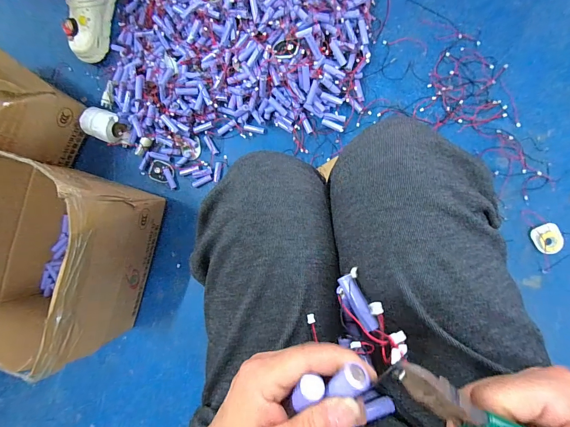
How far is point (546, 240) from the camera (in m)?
0.611
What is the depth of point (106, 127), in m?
0.726
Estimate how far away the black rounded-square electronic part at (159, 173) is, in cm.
76.6
